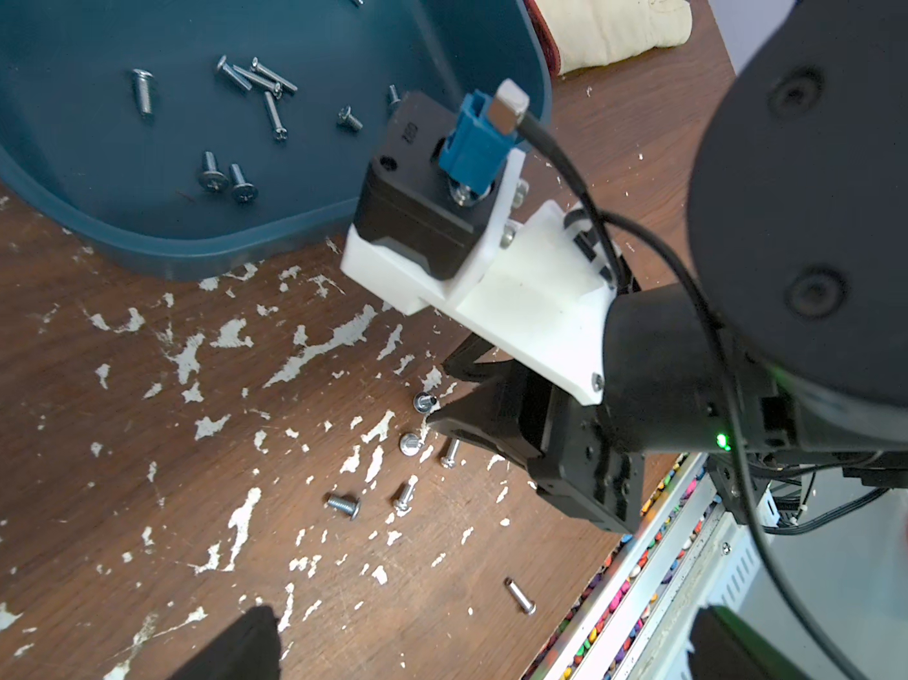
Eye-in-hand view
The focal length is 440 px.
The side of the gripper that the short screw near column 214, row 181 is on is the left.
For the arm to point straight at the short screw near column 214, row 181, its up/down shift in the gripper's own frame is seven centimetres up.
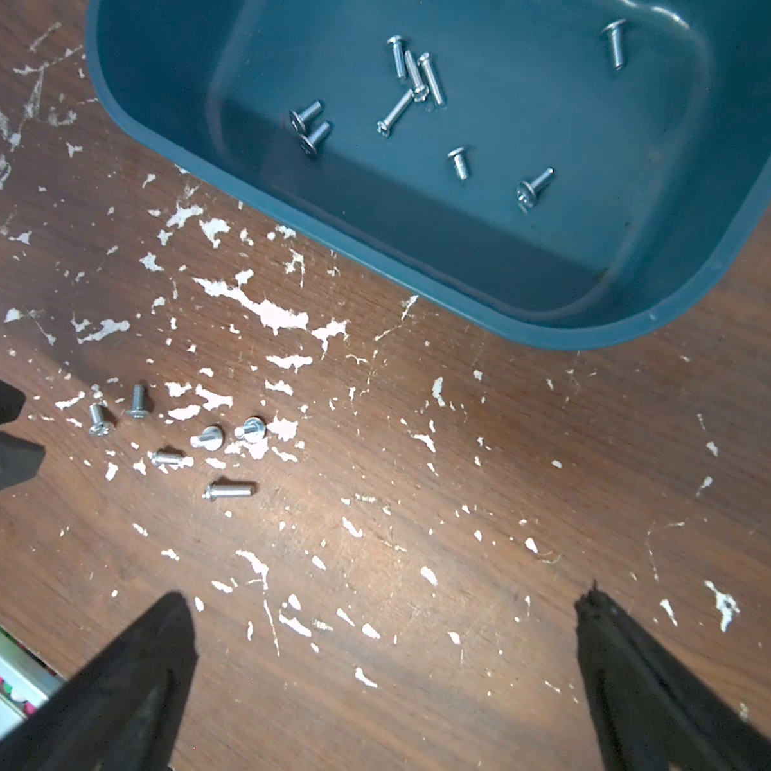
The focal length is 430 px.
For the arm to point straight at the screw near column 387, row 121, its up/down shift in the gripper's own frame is ten centimetres up.
